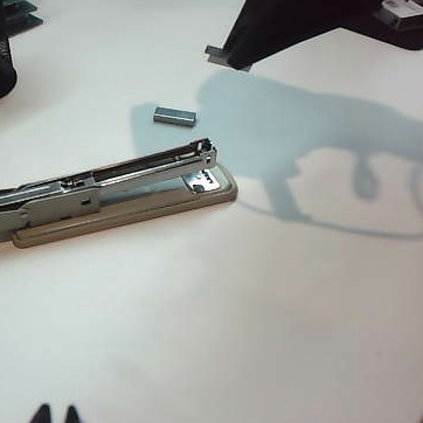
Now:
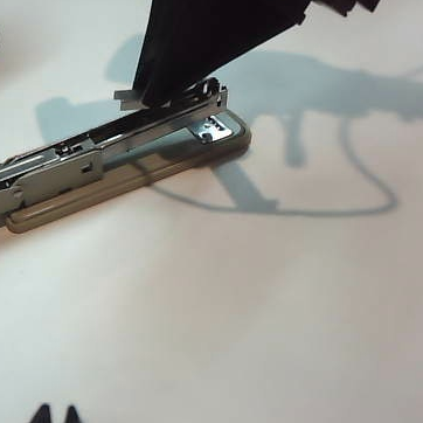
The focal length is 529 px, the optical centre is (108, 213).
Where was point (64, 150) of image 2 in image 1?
[69, 184]
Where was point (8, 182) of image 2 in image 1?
[18, 205]
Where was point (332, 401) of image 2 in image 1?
[276, 406]
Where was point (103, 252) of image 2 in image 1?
[95, 271]
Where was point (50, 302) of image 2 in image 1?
[48, 310]
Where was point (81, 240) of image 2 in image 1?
[77, 259]
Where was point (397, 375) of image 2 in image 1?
[333, 388]
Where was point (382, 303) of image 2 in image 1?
[328, 328]
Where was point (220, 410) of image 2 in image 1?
[182, 408]
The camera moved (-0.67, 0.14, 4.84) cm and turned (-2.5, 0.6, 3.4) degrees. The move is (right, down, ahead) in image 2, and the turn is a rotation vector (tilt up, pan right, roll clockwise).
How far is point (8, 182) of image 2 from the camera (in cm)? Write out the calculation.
Match in image 1: (18, 205)
Lens distortion: small
Without the rotation = (18, 205) rotated by (2.5, -0.6, -3.4) degrees = (11, 187)
Shift in y = 187 − 182 = 5 px, too small to triangulate
Depth by eye ≈ 27.7 cm
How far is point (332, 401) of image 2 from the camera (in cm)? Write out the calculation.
Match in image 1: (276, 406)
Lens distortion: small
Without the rotation = (276, 406) rotated by (2.5, -0.6, -3.4) degrees = (278, 370)
Shift in x = 278 − 332 = -54 px
Pixels from centre = 278 − 108 = 170 px
Depth = (focal length × move right − pixels from centre × move ahead) ÷ shift = (529 × (-0.67) − 170 × 4.84) ÷ (-54) = (-354.43 − 822.8) ÷ (-54) = -1177.23 ÷ (-54) = 21.8 cm
